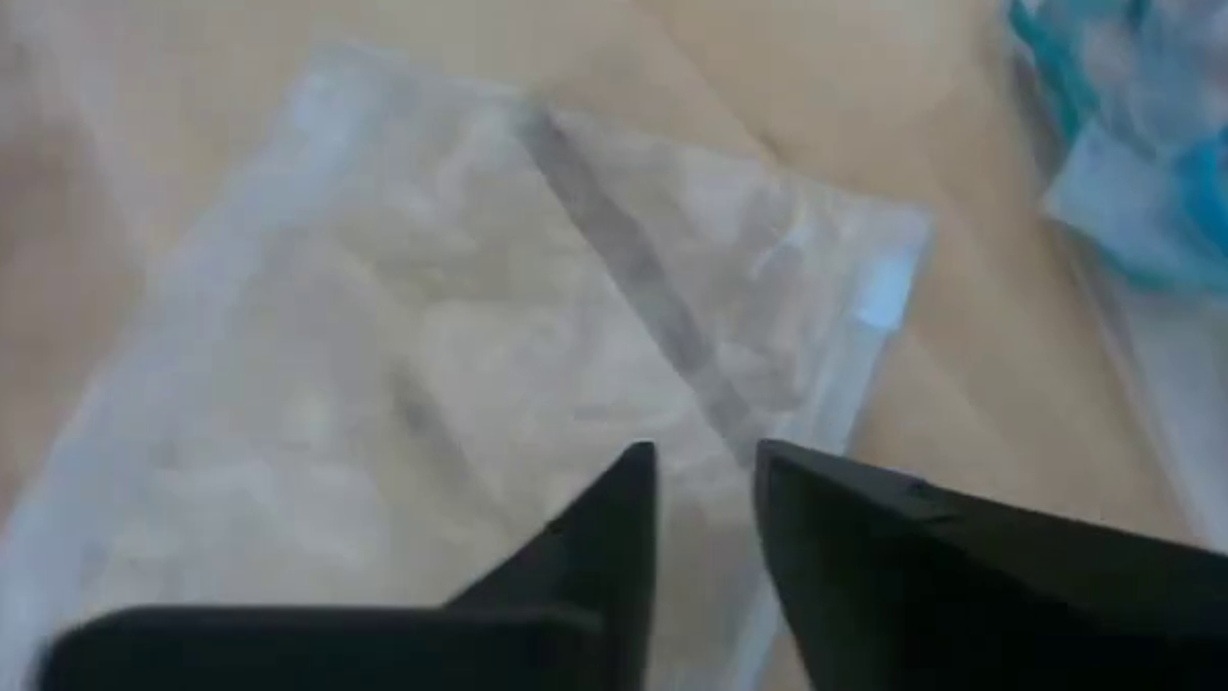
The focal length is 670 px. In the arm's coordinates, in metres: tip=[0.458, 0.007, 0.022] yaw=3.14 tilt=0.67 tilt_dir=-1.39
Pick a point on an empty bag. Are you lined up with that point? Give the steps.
Empty bag: at (457, 309)
Spot straight below the gripper: (715, 481)
Error right in the picture ~ -0.057 m
Error up in the picture ~ 0.038 m
Picture right, in the arm's axes = (cos(yaw), sin(yaw)) = (cos(3.14), sin(3.14)) = (-1.000, 0.002)
Picture up, in the arm's axes = (-sin(yaw), cos(yaw)) = (-0.002, -1.000)
Move = error right * picture right + error up * picture up = -0.057 * (-1.000, 0.002) + 0.038 * (-0.002, -1.000) = (0.057, -0.038) m
New position = tip + move = (0.458, 0.007) + (0.057, -0.038) = (0.515, -0.031) m
Length of the move = sqrt(0.057**2 + (-0.038)**2) = 0.069 m
Lined up (within 0.02 m)? 0.069 >= 0.02, so no
